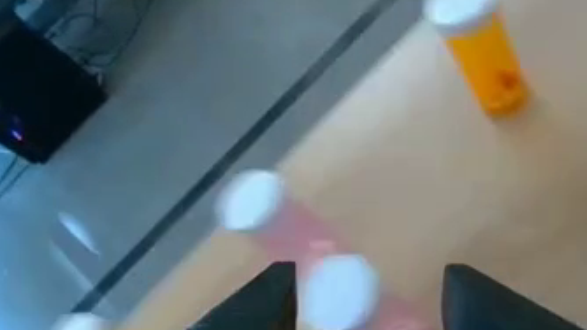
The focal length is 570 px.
The gap from the gripper tips to the pink white-capped bottle @ column 366, row 316 is around 6.1 cm.
